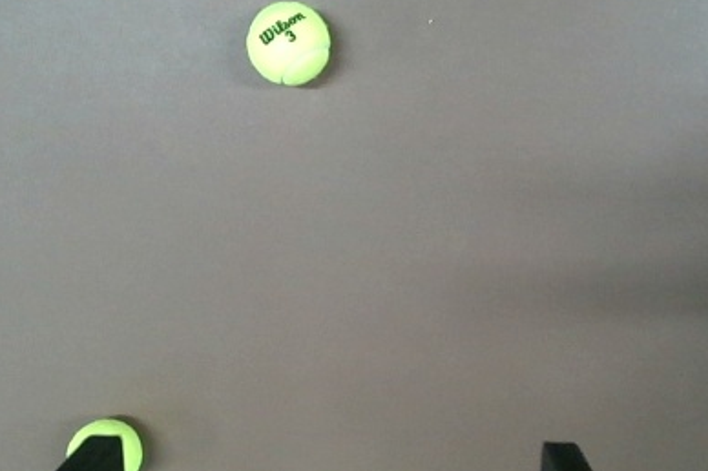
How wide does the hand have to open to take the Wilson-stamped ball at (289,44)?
7.1 cm
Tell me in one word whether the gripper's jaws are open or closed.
Open
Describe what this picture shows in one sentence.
Two yellow-green tennis balls sit on a plain grey surface, one near the top and the other partly hidden behind a black gripper finger at the bottom left.
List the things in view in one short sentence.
Two tennis balls, a grey surface and two black gripper fingertips are in view.
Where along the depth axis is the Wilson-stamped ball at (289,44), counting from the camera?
57.0 cm
